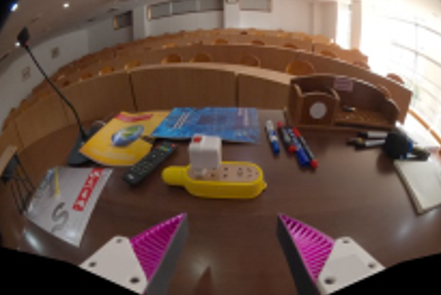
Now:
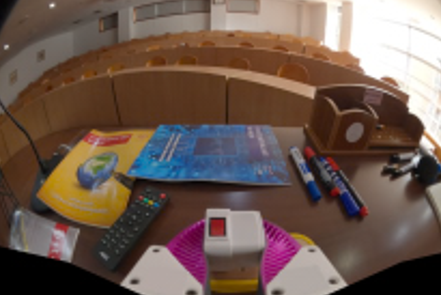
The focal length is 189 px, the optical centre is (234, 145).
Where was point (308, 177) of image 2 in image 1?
[273, 138]
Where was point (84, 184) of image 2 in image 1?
[118, 143]
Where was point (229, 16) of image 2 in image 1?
[242, 14]
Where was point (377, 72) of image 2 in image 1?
[385, 69]
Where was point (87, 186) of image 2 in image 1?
[119, 144]
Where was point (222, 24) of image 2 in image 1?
[236, 22]
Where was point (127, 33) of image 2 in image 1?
[143, 31]
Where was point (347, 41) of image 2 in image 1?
[357, 39]
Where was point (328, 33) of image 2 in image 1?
[339, 31]
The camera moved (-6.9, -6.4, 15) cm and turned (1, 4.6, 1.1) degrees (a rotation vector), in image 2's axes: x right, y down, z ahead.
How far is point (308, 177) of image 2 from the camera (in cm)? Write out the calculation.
Match in image 1: (273, 138)
Lens distortion: too large to triangulate
Depth: about 29.6 cm
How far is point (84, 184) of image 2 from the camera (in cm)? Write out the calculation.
Match in image 1: (118, 143)
Lens distortion: too large to triangulate
Depth: about 26.2 cm
